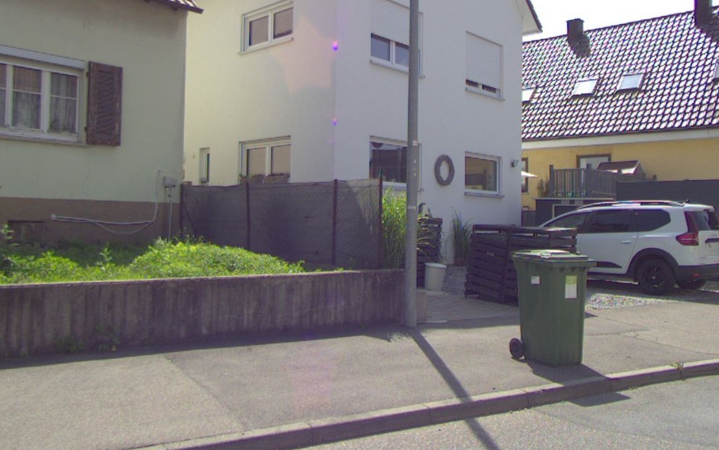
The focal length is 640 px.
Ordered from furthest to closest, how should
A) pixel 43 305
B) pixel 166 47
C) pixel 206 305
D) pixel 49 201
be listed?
pixel 166 47, pixel 49 201, pixel 206 305, pixel 43 305

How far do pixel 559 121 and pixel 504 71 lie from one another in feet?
18.4

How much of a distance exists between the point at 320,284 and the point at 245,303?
3.12 ft

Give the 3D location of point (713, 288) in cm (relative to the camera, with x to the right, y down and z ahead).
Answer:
(653, 111, 1217)

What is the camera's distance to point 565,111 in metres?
22.6

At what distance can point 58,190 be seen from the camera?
33.5ft

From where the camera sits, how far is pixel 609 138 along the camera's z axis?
21.6 metres

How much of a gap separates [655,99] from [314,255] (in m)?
15.9

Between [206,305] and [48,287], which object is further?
[206,305]

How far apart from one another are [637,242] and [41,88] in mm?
10787

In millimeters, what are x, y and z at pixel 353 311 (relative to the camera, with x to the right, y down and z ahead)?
(-92, 1031, 8086)

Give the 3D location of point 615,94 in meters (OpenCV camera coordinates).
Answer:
(8.68, -4.28, 22.03)

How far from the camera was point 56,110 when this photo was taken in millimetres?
10548

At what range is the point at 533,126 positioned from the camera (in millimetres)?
22781

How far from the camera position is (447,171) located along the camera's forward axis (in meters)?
15.5

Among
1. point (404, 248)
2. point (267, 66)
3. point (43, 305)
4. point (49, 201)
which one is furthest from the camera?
point (267, 66)

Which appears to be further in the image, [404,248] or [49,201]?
[49,201]

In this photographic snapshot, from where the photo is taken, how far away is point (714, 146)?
64.6 feet

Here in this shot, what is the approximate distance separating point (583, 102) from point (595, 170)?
5870mm

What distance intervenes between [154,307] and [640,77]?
1995cm

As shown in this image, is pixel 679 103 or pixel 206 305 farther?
pixel 679 103

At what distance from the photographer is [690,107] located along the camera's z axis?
65.1 ft

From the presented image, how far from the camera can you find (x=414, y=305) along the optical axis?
850 centimetres
